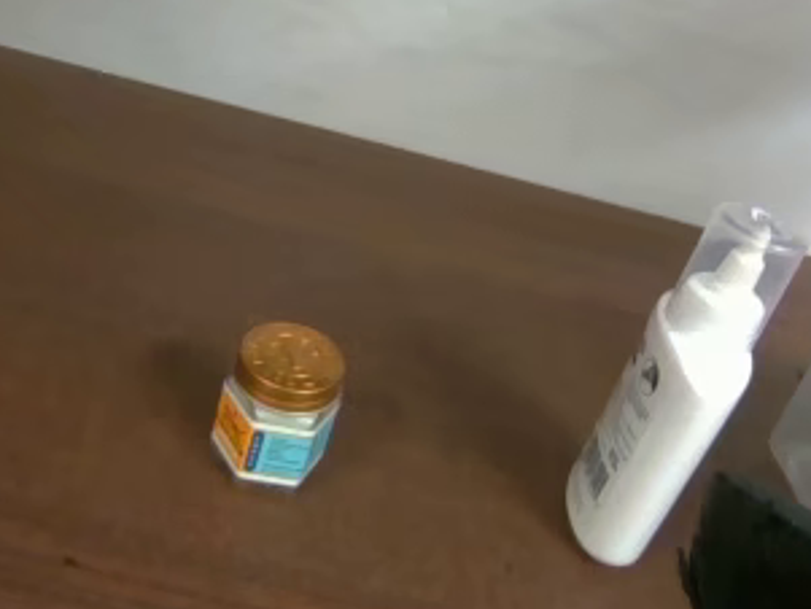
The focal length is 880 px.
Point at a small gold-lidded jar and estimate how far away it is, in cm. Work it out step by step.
Position in the image: (278, 405)
Opposite edges: (252, 482), (304, 326)
Size in pixels = √((304 − 252)² + (482 − 326)²) = 164 px
Actual size ≈ 6.0 cm
Distance from the camera = focal length × actual size ÷ size in pixels = 880 × 6.0 ÷ 164 = 32.2 cm
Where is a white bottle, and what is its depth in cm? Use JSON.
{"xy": [685, 378], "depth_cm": 28.1}
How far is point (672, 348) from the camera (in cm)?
28.5
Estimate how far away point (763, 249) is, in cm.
27.0
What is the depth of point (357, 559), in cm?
30.4
